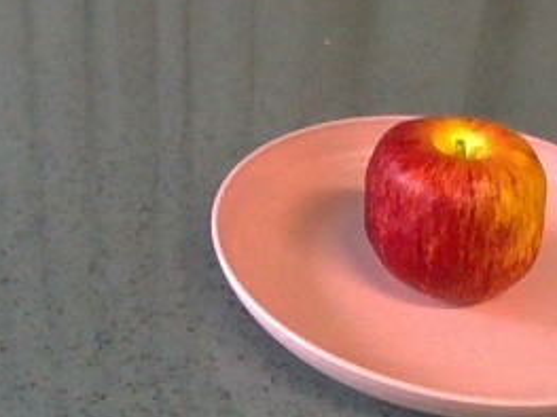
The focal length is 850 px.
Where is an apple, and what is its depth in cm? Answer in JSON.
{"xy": [454, 183], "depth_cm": 30.6}
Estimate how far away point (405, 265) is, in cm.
32.3
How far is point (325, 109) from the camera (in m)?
0.503
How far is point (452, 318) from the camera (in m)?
0.330
